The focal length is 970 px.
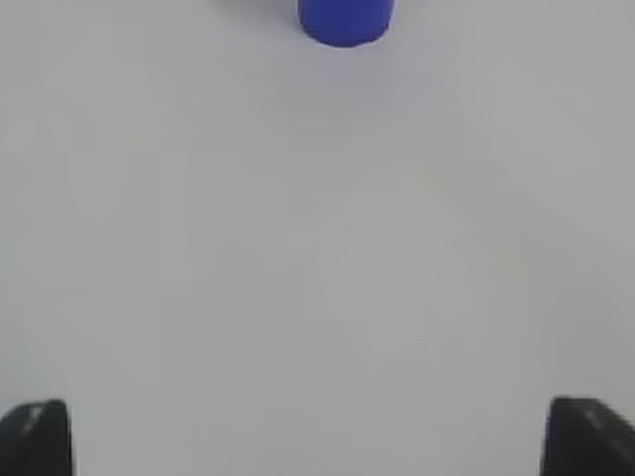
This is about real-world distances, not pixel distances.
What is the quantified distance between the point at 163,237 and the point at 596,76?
243 millimetres

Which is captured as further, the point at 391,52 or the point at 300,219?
the point at 391,52

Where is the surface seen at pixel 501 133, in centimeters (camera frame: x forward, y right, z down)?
(48.7, 9.1, -5.2)

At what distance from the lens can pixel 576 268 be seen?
438mm

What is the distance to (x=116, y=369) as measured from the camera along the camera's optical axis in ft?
1.31

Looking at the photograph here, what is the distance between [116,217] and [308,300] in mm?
99

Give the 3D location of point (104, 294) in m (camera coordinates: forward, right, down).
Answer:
(0.421, -0.092, 0.024)

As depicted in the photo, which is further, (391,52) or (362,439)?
(391,52)

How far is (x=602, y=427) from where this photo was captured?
0.348 feet

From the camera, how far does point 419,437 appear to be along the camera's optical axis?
1.268 feet

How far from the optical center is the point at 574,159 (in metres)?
0.48

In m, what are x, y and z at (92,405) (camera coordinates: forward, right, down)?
(0.389, -0.090, 0.067)

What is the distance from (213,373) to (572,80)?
25.0 cm

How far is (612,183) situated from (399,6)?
0.520 feet

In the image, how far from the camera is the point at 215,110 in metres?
0.49

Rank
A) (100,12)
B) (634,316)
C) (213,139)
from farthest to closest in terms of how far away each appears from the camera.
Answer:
(100,12), (213,139), (634,316)

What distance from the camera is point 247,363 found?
403 millimetres

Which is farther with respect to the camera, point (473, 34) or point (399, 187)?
point (473, 34)

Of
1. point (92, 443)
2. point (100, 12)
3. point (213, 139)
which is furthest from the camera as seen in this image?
point (100, 12)

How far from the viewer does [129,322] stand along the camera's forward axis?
0.41 m

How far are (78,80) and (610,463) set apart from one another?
44.0 centimetres

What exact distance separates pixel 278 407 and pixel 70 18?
0.858ft

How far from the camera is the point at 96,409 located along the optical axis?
15.28 inches
